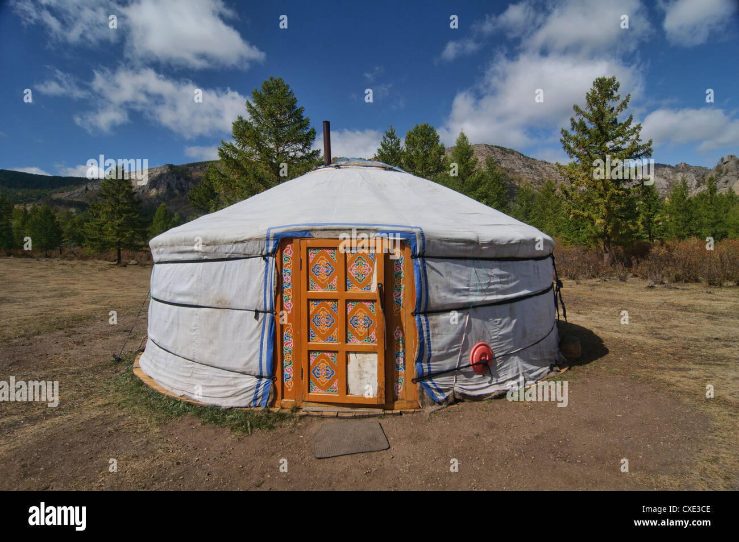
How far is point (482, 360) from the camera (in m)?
3.44
